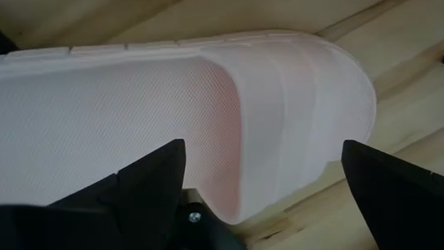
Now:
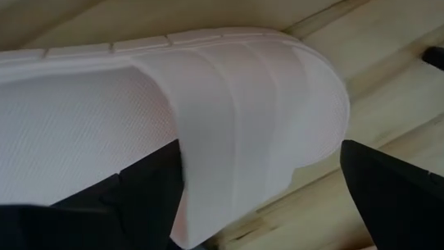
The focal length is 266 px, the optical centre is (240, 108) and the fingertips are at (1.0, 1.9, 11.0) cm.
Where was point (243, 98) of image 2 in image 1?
[291, 86]
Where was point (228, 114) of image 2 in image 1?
[280, 99]
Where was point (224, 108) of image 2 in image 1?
[277, 93]
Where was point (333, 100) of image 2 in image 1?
[362, 96]
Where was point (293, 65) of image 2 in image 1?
[328, 62]
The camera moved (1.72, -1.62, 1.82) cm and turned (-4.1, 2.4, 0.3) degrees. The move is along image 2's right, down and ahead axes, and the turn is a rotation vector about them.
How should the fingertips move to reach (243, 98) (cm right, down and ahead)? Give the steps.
In image 1: (291, 86)
Lens distortion: small
With the camera's turn undone = (291, 86) rotated by (4.1, -2.4, -0.3) degrees = (280, 67)
Parallax in x = 280 - 243 = 37 px
Pixels from centre = 280 - 240 = 40 px
Depth = (focal length × move right - pixels from centre × move ahead) / parallax = (266 × 1.72 - 40 × 1.82) / 37 = (457.52 - 72.8) / 37 = 384.72 / 37 = 10.4 cm
Right of the camera = (x - centre x) × depth / focal length = (243 - 240) × 10.4 / 266 = 0.1 cm
Down from the camera = (y - centre y) × depth / focal length = (98 - 108) × 10.4 / 266 = -0.4 cm
Offset = (right, down, depth) - fingertips = (0.1, -0.4, 10.4) - (1.0, 1.9, 11.0) = (-0.9, -2.3, -0.6) cm
Is that point where the fingertips would close? no
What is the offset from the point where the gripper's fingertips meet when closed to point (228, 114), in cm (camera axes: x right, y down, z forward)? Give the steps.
In image 1: (280, 99)
Lens distortion: small
With the camera's turn undone = (280, 99) rotated by (4.1, -2.4, -0.3) degrees = (269, 80)
Parallax in x = 269 - 228 = 41 px
Pixels from centre = 269 - 240 = 29 px
Depth = (focal length × move right - pixels from centre × move ahead) / parallax = (266 × 1.72 - 29 × 1.82) / 41 = (457.52 - 52.78) / 41 = 404.74 / 41 = 9.9 cm
Right of the camera = (x - centre x) × depth / focal length = (228 - 240) × 9.9 / 266 = -0.4 cm
Down from the camera = (y - centre y) × depth / focal length = (114 - 108) × 9.9 / 266 = 0.2 cm
Offset = (right, down, depth) - fingertips = (-0.4, 0.2, 9.9) - (1.0, 1.9, 11.0) = (-1.4, -1.7, -1.1) cm
Is that point where the fingertips would close? no
